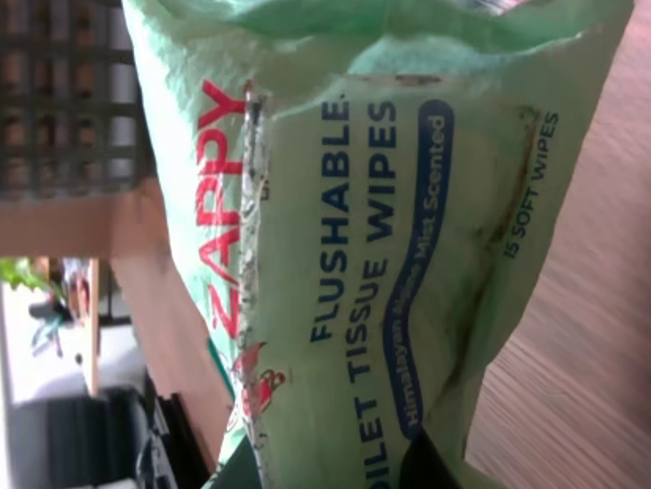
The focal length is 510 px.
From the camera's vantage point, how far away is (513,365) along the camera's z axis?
0.144m

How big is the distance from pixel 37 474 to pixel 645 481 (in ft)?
9.282

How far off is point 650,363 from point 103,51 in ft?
1.200

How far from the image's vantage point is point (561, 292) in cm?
12.9

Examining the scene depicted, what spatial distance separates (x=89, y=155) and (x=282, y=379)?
35.5cm

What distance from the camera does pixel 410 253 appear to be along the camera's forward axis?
67mm

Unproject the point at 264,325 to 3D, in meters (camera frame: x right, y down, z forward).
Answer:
(-0.008, 0.010, 0.064)

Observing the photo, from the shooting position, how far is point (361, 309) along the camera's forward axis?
6.6cm

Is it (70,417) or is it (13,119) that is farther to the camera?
(70,417)

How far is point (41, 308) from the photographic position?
2.208m

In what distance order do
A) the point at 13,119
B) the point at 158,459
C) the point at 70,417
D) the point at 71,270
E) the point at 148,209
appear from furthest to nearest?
the point at 70,417
the point at 71,270
the point at 148,209
the point at 158,459
the point at 13,119

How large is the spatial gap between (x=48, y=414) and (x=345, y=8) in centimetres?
274.1

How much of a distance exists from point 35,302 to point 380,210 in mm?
2507

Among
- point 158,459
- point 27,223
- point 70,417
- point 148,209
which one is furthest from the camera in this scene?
point 70,417

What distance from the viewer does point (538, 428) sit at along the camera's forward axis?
0.137m

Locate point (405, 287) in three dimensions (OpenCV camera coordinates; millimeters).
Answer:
(11, 6, 69)

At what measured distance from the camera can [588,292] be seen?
12.3 cm

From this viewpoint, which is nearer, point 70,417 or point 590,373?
point 590,373

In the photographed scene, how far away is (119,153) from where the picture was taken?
1.249 ft

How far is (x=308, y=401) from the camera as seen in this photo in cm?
6.6

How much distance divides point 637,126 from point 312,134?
0.294ft

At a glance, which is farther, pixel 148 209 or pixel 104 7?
pixel 148 209

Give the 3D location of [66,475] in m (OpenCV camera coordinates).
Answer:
(-1.210, 1.085, 2.400)
